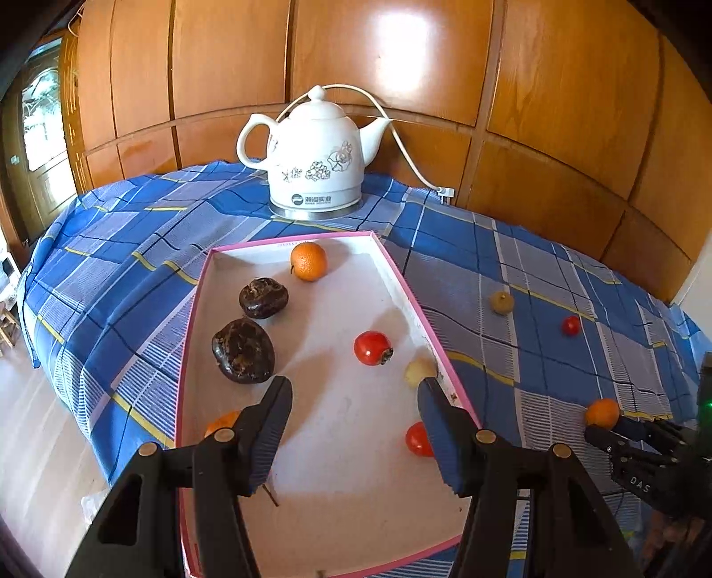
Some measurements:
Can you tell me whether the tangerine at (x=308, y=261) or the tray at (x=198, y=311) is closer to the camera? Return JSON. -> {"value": "tray"}
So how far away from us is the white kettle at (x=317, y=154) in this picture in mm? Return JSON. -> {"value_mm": 316}
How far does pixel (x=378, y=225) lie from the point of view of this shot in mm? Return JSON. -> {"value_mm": 369}
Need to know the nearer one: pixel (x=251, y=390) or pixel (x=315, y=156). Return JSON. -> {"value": "pixel (x=251, y=390)"}
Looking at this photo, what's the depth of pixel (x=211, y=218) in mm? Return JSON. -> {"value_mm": 365}
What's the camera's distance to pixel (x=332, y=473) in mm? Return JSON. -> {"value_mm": 151}
